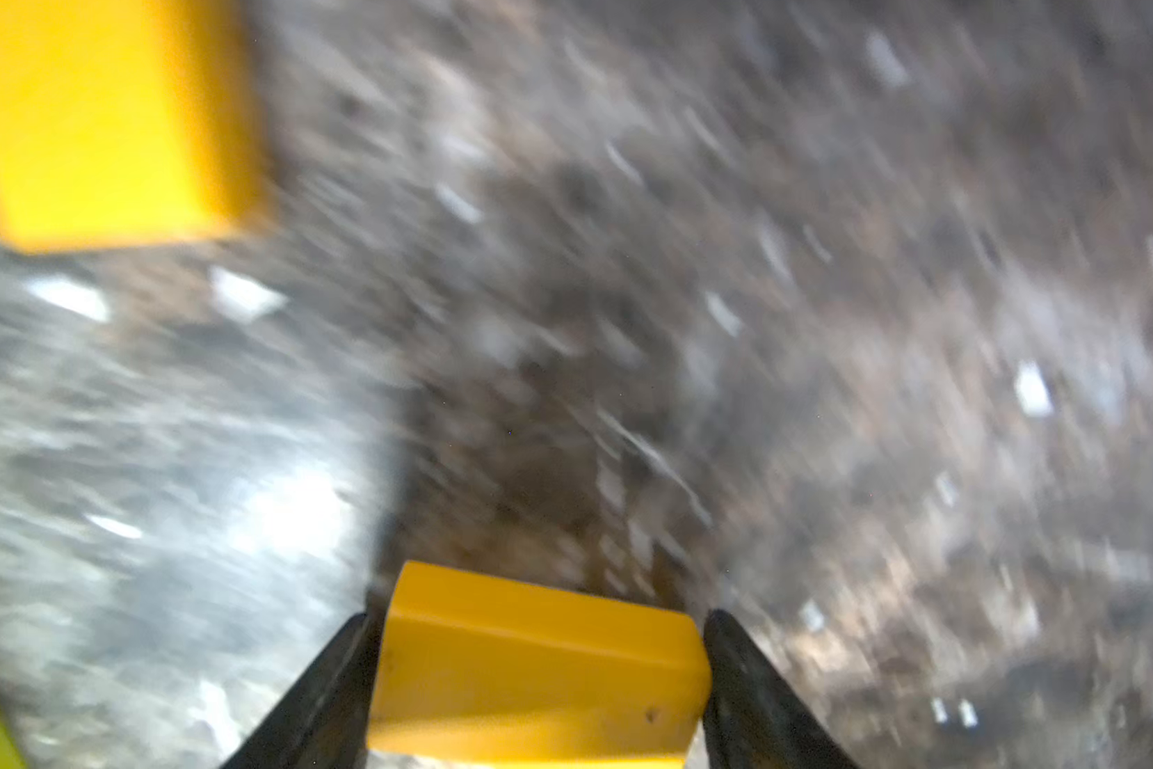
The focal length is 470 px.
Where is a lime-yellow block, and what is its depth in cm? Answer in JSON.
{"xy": [519, 671], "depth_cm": 7.9}
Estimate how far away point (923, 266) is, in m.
0.085
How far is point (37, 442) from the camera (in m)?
0.082
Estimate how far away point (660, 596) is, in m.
0.099
